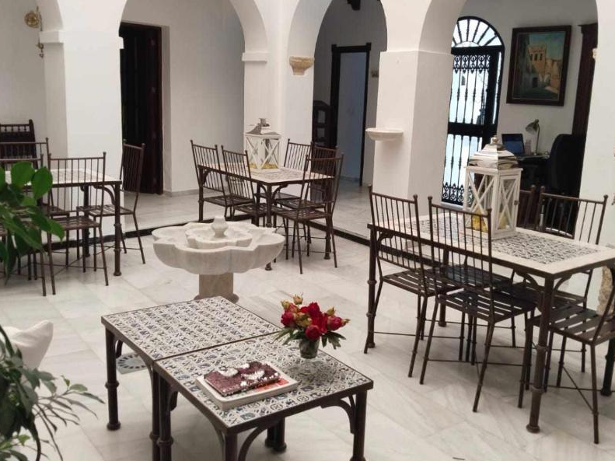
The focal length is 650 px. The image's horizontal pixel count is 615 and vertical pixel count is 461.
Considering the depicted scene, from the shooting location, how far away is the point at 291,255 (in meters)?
5.88

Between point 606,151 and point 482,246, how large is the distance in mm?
1567

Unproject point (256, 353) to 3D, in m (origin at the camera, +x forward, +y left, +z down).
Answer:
(2.46, 0.19, 0.46)

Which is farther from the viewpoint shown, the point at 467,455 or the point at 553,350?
the point at 553,350

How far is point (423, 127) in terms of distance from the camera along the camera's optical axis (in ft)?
19.0

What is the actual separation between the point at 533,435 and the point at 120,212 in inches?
139

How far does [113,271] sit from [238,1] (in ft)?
11.0

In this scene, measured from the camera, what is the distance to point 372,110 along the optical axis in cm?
966

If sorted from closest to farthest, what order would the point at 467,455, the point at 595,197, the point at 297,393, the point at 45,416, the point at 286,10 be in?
the point at 45,416 → the point at 297,393 → the point at 467,455 → the point at 595,197 → the point at 286,10

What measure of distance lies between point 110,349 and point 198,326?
1.29 feet

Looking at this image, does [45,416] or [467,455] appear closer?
[45,416]

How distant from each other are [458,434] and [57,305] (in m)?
2.86

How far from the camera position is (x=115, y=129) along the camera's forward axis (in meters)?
5.99

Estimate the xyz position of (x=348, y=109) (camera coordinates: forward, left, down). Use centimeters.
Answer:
(1021, -65, -191)

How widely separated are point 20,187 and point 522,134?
24.7 ft

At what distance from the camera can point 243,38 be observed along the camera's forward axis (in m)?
8.61

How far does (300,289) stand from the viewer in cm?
499

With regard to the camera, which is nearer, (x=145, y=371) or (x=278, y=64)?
(x=145, y=371)

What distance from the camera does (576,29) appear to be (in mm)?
7097

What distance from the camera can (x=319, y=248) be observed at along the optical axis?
6.21m

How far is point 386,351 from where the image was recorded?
3.85 metres

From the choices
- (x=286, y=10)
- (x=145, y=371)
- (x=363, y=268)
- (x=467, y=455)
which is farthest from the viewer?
(x=286, y=10)

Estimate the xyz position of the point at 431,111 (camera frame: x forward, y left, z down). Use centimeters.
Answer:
(579, -111, -107)
